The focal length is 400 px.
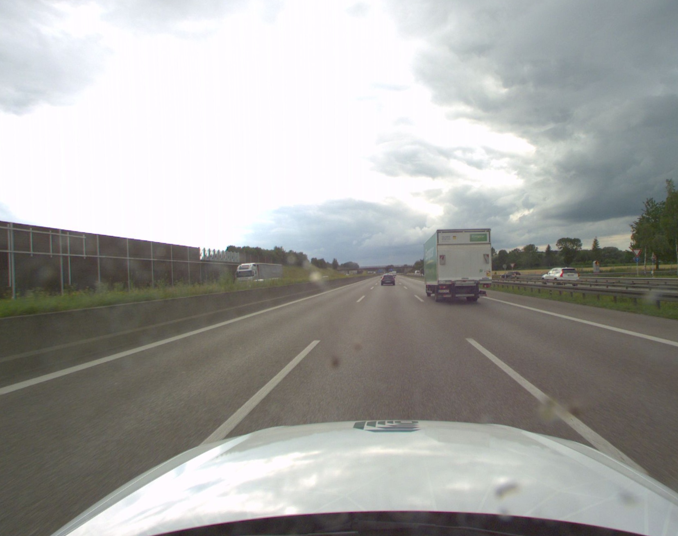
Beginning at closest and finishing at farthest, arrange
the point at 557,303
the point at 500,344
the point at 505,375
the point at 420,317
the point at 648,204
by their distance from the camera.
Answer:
the point at 505,375 < the point at 500,344 < the point at 420,317 < the point at 557,303 < the point at 648,204

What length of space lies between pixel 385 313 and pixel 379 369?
8553 mm

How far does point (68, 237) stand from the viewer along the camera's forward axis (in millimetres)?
42886

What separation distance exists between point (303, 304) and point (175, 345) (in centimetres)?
1145

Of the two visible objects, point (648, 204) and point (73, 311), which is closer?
point (73, 311)

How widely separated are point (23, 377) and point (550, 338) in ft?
31.5

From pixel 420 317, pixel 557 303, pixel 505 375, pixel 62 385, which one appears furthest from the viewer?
pixel 557 303

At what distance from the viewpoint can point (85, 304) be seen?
29.6 ft

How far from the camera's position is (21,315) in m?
7.40

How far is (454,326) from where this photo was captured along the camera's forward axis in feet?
35.1

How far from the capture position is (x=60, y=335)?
7963mm

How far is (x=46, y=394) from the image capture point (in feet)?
18.7

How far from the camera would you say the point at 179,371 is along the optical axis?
21.9ft

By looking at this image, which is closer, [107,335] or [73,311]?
[73,311]

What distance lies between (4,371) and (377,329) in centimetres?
729

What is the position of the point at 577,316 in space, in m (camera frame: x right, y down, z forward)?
(7.80, 1.54, 12.12)

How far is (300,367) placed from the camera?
21.6 ft

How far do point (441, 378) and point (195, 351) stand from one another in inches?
205

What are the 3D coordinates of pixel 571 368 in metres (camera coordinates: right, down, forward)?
(3.61, 1.53, 5.77)

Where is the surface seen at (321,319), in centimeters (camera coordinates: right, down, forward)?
(-49, 171, 1358)

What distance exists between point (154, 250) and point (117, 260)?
25.4 ft

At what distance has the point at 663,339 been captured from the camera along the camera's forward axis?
7716 mm

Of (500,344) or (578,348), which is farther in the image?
(500,344)
